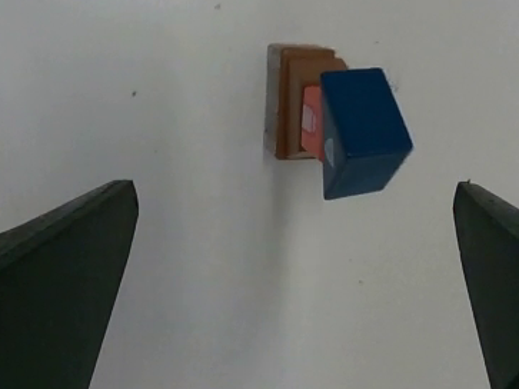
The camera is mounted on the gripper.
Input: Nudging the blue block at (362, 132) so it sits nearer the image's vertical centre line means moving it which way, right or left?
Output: left
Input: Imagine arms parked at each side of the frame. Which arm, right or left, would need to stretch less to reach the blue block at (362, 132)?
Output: right
